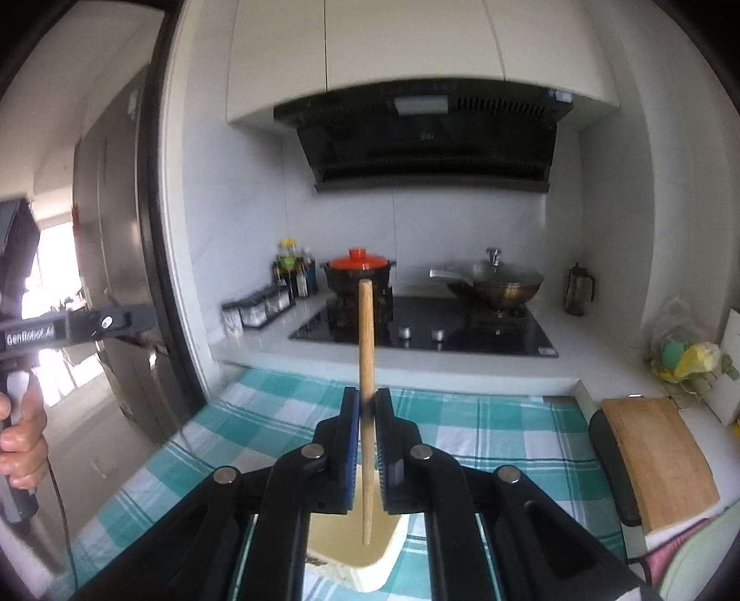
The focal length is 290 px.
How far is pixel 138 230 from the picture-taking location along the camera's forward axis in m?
0.66

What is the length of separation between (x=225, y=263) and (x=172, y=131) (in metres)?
0.48

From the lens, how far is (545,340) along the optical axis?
0.69 m

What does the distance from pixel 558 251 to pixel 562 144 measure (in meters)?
0.45

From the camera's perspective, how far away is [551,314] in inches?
34.44

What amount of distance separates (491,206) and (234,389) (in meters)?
1.07

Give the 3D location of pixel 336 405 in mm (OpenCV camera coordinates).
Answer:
(-64, 192, 616)

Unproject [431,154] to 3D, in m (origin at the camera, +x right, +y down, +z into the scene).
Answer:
(0.225, -0.557, 0.826)

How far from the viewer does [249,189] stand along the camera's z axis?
923 millimetres

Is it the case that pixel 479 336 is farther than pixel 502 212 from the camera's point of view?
No

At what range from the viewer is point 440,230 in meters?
1.05

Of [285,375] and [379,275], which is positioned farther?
[379,275]

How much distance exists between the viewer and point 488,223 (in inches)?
38.68

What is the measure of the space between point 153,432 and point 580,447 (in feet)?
6.18

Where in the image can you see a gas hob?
[426, 326]

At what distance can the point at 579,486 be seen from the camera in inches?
12.57

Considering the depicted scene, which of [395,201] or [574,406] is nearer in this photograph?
[574,406]

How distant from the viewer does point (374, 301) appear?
918mm
